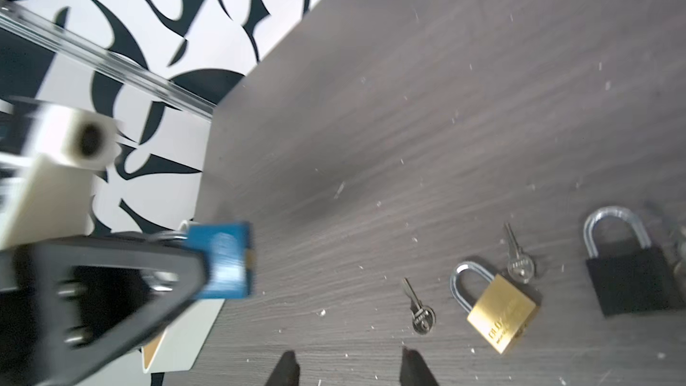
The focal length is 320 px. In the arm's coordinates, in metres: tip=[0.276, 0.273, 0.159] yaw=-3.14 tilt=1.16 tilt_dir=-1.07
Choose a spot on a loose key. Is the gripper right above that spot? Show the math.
Loose key: pixel (423, 313)
Going straight down, the gripper lands at: (534, 360)
Error right in the picture ≈ -0.069 m
Error up in the picture ≈ 0.029 m
Picture right, in the arm's axes = (cos(yaw), sin(yaw)) = (cos(-3.14), sin(-3.14)) = (-1.000, -0.002)
Picture up, in the arm's axes = (-sin(yaw), cos(yaw)) = (0.002, -1.000)
Move = error right × picture right + error up × picture up = -0.069 × (-1.000, -0.002) + 0.029 × (0.002, -1.000) = (0.069, -0.029) m
Target = tip + move = (0.276, 0.273) + (0.069, -0.029) = (0.345, 0.244) m
Length of the move = √(0.069² + (-0.029)²) = 0.075 m
Lined up (within 0.02 m)? 0.075 ≥ 0.02, so no
